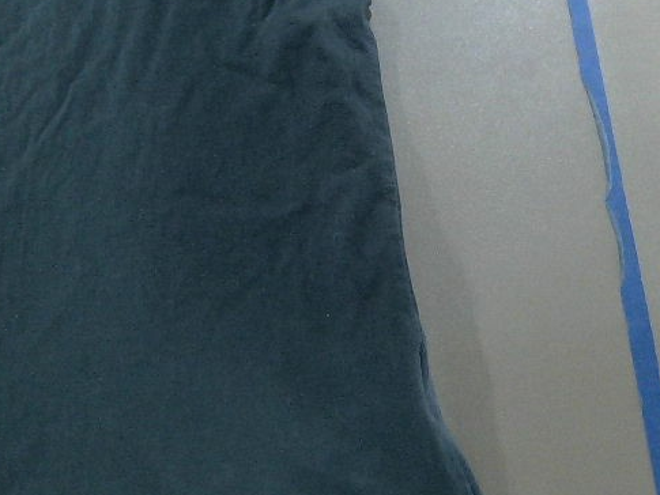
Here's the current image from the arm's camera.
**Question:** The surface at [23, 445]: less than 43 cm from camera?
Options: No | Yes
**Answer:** Yes

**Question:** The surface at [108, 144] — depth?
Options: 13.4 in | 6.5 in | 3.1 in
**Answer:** 13.4 in

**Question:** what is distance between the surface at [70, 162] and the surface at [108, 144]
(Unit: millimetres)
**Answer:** 23 mm

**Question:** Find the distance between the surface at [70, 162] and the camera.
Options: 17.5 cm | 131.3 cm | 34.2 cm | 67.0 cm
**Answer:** 34.2 cm

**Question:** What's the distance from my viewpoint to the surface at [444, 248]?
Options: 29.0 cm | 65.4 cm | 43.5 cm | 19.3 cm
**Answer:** 29.0 cm

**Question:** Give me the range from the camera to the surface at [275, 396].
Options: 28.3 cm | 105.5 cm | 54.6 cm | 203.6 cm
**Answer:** 28.3 cm

